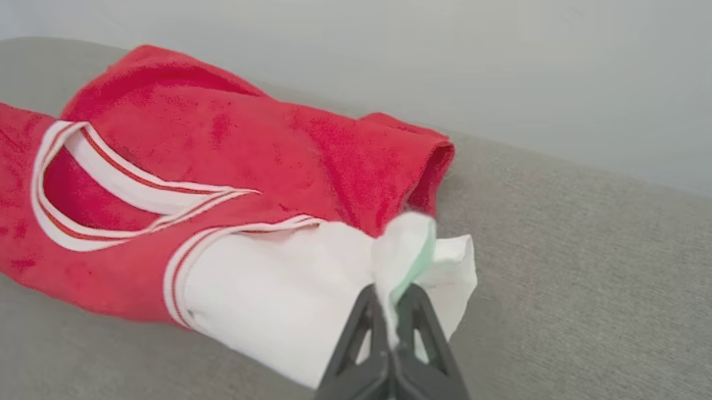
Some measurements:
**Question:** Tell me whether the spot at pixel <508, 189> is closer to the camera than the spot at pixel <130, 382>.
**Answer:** no

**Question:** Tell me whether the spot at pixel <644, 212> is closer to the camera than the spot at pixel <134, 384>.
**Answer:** no

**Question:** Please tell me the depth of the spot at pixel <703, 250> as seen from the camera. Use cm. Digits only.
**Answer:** 28.3

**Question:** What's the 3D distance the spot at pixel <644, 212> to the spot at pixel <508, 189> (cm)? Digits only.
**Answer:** 8.5

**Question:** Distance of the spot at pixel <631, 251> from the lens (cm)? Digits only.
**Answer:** 28.5

